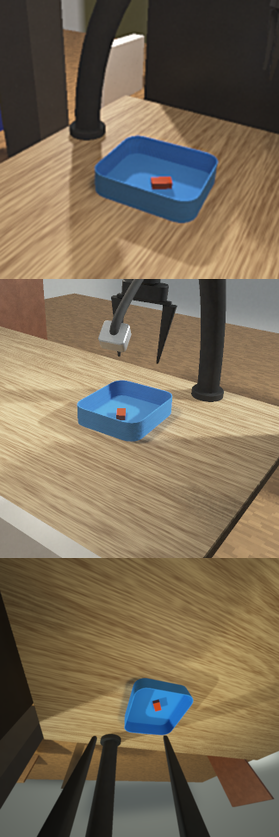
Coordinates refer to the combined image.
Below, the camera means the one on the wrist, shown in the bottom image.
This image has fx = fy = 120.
The Euclidean distance from the block at (157,705) to the tray at (145,710) measures 51 millimetres.
Measured from the camera, the block at (157,705) is 383 millimetres away.
Of the spot at (65,710) and the spot at (10,757), the one nearer the lens is the spot at (65,710).
Between the spot at (121,665) and the spot at (36,696), the lens is nearest to the spot at (121,665).
